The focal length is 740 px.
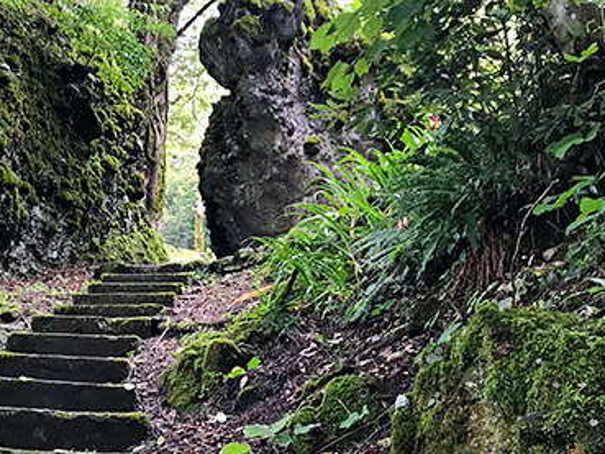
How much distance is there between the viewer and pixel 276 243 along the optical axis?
511cm

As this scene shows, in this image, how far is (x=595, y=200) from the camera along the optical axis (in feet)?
8.98

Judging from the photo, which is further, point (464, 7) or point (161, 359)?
point (161, 359)

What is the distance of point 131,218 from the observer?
10152mm

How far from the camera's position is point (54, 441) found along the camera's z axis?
3.90 m

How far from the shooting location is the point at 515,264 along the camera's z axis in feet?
10.1

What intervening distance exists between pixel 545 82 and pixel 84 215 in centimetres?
704

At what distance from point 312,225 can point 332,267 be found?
83cm

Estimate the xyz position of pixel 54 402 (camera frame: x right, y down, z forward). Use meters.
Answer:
(-1.48, 1.04, 4.33)

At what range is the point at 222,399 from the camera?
161 inches

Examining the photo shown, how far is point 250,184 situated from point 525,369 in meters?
7.24

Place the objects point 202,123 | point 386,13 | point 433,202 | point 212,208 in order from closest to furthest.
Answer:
point 386,13, point 433,202, point 212,208, point 202,123

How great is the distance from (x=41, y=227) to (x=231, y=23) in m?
3.47

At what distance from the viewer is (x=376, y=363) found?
3.35 metres

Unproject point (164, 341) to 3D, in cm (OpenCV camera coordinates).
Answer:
(-106, 87, 560)

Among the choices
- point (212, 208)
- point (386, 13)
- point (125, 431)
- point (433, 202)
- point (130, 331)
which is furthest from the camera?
point (212, 208)

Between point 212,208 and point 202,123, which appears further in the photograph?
point 202,123

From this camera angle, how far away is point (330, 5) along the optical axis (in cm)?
1015

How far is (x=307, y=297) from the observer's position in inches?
173

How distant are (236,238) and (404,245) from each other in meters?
5.64

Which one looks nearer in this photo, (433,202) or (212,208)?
(433,202)

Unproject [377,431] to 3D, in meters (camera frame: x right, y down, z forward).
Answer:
(0.26, 0.76, 2.93)

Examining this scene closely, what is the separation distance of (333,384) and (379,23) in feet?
5.02
